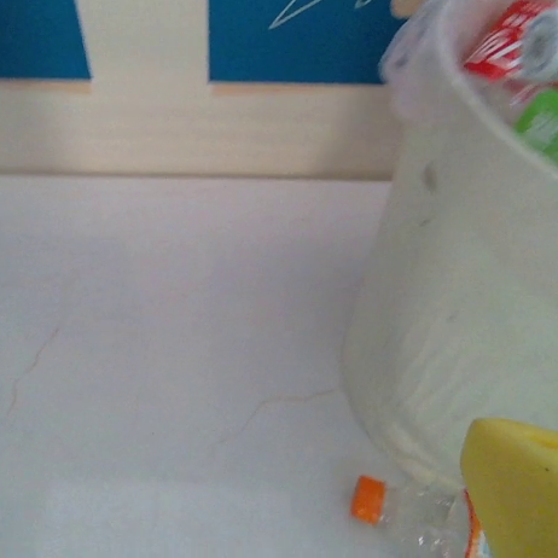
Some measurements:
Operator: Looking at this photo, which direction (right or left) should the gripper shift to line up with the red label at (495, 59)?
Robot: right
Operator: Should the gripper move down or up in the image to stay away from the red label?
Robot: down
